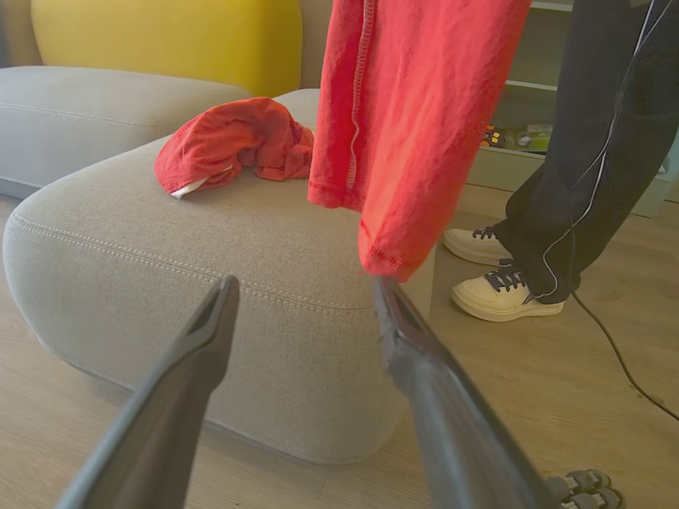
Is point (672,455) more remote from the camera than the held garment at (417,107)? yes
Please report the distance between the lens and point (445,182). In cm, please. Estimated at 16.2 cm.
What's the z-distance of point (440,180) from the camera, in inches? Close to 6.4 in.
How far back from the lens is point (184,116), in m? Point (184,116) sits about 0.846 m away.
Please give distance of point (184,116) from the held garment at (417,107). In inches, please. About 33.5 in, straight-line.
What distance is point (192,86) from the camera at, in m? Roughly 1.017 m.
